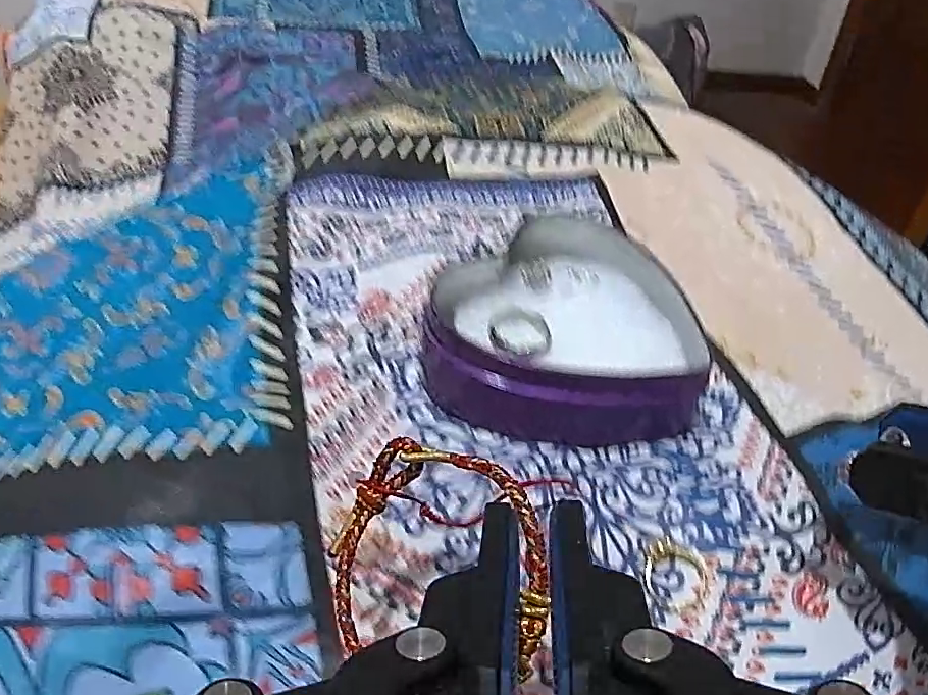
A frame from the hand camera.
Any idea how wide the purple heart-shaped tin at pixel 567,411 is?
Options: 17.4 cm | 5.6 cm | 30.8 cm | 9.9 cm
9.9 cm

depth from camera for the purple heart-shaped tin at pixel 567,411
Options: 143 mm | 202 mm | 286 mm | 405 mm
202 mm

